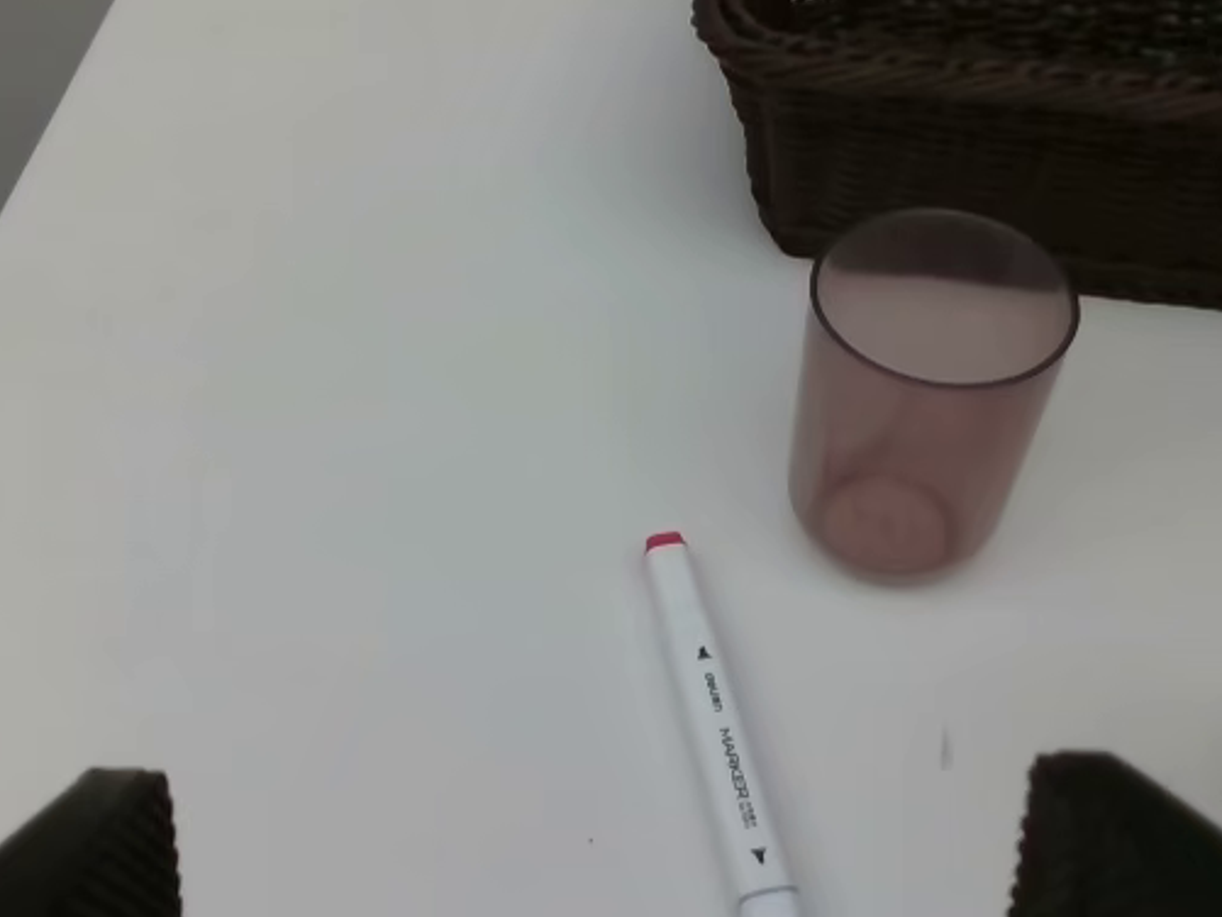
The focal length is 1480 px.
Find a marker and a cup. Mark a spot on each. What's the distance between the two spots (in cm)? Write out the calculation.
Marker: at (737, 769), depth: about 35.8 cm
Cup: at (935, 398), depth: about 34.3 cm
Difference in the image plane: about 9.9 cm
Depth difference = 35.8 - 34.3 = 1.5 cm
Straight-line distance = sqrt(difference in the image plane^2 + depth difference^2) = sqrt(9.9^2 + 1.5^2) = 10.0 cm
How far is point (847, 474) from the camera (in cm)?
37.9
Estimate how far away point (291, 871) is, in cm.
35.6
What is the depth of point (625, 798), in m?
0.366
